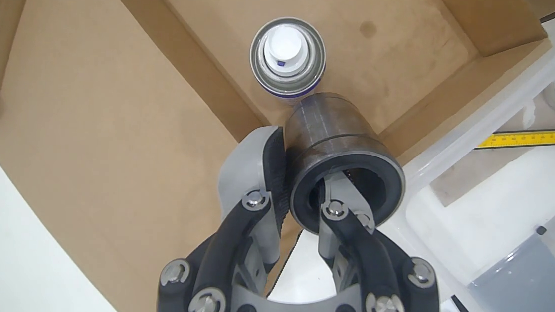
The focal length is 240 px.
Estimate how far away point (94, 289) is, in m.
0.267
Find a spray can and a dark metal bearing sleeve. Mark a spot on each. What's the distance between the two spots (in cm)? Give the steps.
Spray can: pixel (287, 59), depth ≈ 11.5 cm
Dark metal bearing sleeve: pixel (327, 135), depth ≈ 12.1 cm
Difference in the image plane ≈ 4.2 cm
Depth difference = 12.1 − 11.5 = 0.6 cm
Total distance = √(difference in the image plane² + depth difference²) = √(4.2² + 0.6²) = 4.2 cm
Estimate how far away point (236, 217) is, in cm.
8.9
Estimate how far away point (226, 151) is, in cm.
17.4
